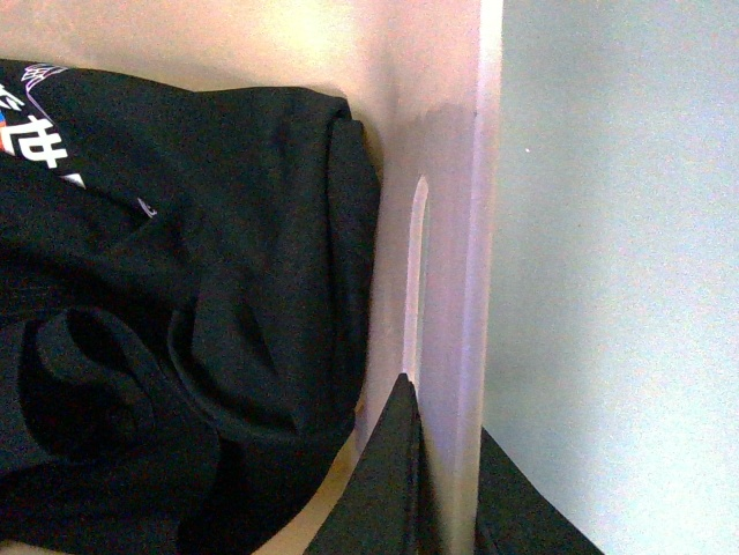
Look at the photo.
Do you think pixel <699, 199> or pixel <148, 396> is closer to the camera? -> pixel <148, 396>
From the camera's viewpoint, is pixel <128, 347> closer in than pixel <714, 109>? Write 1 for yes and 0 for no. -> 1
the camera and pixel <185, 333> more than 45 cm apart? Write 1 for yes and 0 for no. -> 0
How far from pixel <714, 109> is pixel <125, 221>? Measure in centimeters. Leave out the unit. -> 45.2
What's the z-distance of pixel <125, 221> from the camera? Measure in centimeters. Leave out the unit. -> 23.9
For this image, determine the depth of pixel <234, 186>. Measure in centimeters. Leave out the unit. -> 20.8
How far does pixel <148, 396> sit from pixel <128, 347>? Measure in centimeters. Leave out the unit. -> 2.6
